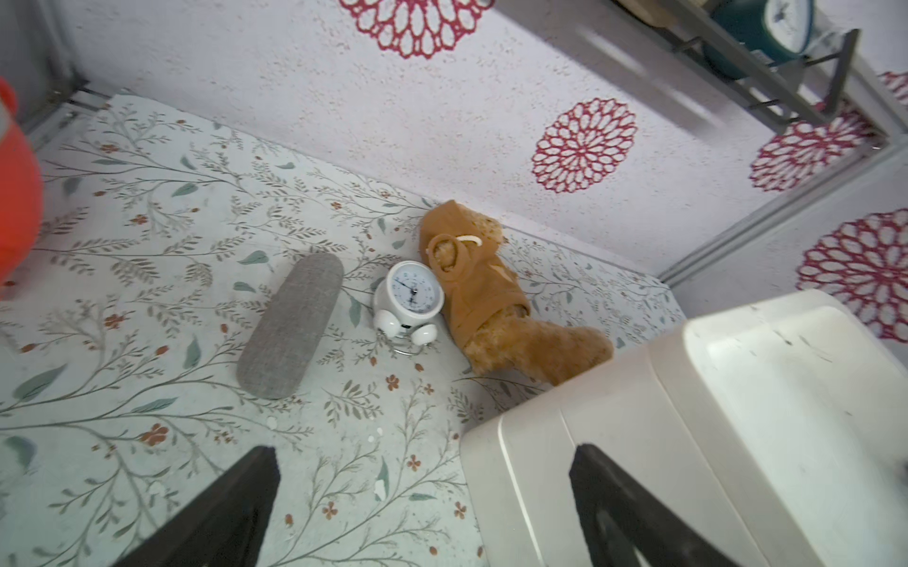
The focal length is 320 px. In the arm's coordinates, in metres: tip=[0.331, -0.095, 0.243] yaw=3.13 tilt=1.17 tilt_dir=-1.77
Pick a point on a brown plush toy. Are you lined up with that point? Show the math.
Brown plush toy: at (486, 294)
Going straight down, the gripper lands at: (315, 515)
Offset right in the image ~ 0.146 m
Offset up in the image ~ 0.209 m
Image right, in the arm's axes = (cos(yaw), sin(yaw)) = (cos(3.13), sin(3.13)) = (-1.000, 0.012)
Image up, in the arm's axes = (-sin(yaw), cos(yaw)) = (-0.012, -1.000)
Move = offset right * image right + offset up * image up = 0.146 * (-1.000, 0.012) + 0.209 * (-0.012, -1.000) = (-0.149, -0.207) m
Target = tip + move = (0.331, -0.095) + (-0.149, -0.207) = (0.182, -0.302) m
Distance to move = sqrt((-0.149)**2 + (-0.207)**2) = 0.255 m
Lined up (within 0.02 m)? 0.255 >= 0.02, so no
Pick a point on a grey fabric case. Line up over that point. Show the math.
Grey fabric case: at (290, 323)
Going straight down, the gripper lands at: (315, 515)
Offset right in the image ~ -0.060 m
Offset up in the image ~ 0.141 m
Image right, in the arm's axes = (cos(yaw), sin(yaw)) = (cos(3.13), sin(3.13)) = (-1.000, 0.012)
Image up, in the arm's axes = (-sin(yaw), cos(yaw)) = (-0.012, -1.000)
Move = offset right * image right + offset up * image up = -0.060 * (-1.000, 0.012) + 0.141 * (-0.012, -1.000) = (0.058, -0.142) m
Target = tip + move = (0.331, -0.095) + (0.058, -0.142) = (0.389, -0.237) m
Distance to move = sqrt(0.058**2 + (-0.142)**2) = 0.153 m
Already lined up (within 0.02 m)? 0.153 >= 0.02, so no
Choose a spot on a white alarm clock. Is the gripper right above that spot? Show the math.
White alarm clock: at (410, 298)
Going straight down, the gripper lands at: (315, 515)
Offset right in the image ~ 0.059 m
Offset up in the image ~ 0.197 m
Image right, in the arm's axes = (cos(yaw), sin(yaw)) = (cos(3.13), sin(3.13)) = (-1.000, 0.012)
Image up, in the arm's axes = (-sin(yaw), cos(yaw)) = (-0.012, -1.000)
Move = offset right * image right + offset up * image up = 0.059 * (-1.000, 0.012) + 0.197 * (-0.012, -1.000) = (-0.061, -0.196) m
Target = tip + move = (0.331, -0.095) + (-0.061, -0.196) = (0.270, -0.291) m
Distance to move = sqrt((-0.061)**2 + (-0.196)**2) = 0.205 m
Lined up (within 0.02 m)? 0.205 >= 0.02, so no
